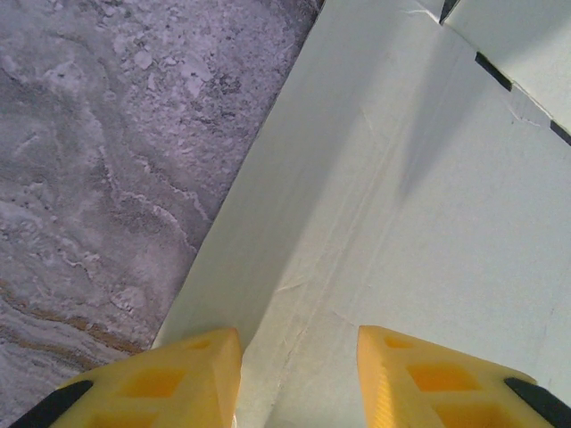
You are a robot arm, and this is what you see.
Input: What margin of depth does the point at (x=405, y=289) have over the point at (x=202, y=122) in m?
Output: It's 0.029 metres farther away.
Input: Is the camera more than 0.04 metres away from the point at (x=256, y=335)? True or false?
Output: true
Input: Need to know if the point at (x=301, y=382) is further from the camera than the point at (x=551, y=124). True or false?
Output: false
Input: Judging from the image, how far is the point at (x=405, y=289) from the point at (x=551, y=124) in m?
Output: The distance is about 0.102 metres.
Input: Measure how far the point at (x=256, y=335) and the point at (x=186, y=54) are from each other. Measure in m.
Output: The distance is about 0.077 metres.
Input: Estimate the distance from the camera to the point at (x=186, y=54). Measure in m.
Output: Looks like 0.088 metres.
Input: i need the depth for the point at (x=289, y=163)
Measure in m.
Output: I'd say 0.100 metres.
